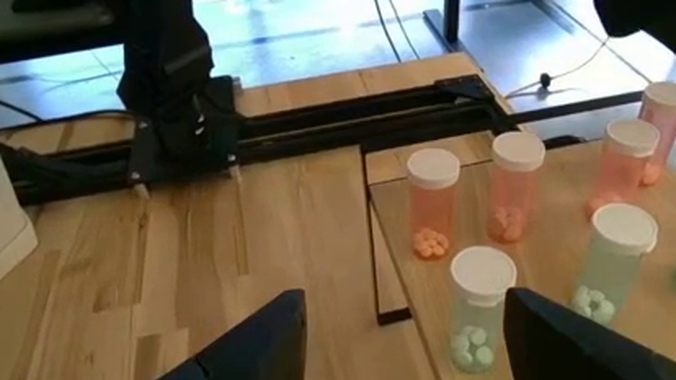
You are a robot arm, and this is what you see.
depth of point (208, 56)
21.7 in or so.
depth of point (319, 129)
26.0 in or so.
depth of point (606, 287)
9.6 in or so.
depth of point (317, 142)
25.3 in or so.
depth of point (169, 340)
17.7 in or so.
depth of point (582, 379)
2.8 in or so.
